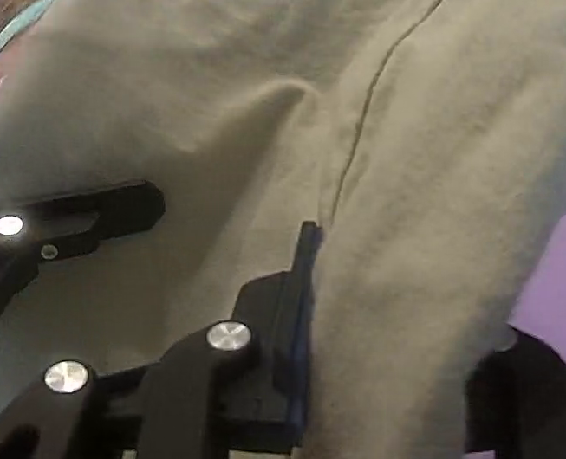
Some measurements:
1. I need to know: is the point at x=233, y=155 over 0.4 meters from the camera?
No.
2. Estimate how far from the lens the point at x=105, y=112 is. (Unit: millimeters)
150
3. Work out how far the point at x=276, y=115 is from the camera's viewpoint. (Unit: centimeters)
17.0
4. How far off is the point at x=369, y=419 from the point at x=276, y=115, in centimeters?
10.7
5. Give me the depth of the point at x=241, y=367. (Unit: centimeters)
8.8
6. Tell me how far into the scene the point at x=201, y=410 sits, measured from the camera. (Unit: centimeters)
7.6
